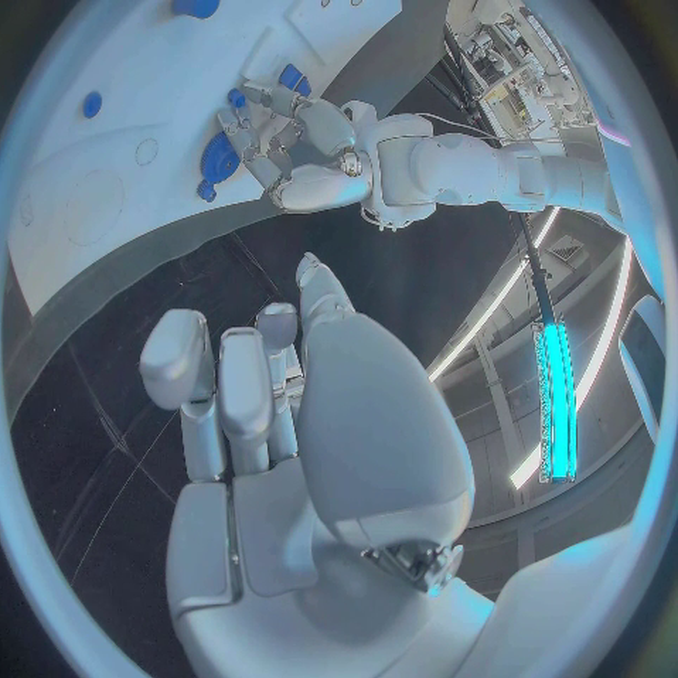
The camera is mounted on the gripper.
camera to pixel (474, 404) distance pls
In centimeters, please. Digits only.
237.4
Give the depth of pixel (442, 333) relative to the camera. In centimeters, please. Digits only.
104.2
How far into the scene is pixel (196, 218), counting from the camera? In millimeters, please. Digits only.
216
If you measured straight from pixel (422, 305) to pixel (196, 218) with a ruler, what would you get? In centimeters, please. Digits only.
99.1
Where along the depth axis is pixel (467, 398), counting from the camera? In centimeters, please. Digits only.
249.4
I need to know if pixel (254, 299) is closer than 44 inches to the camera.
Yes
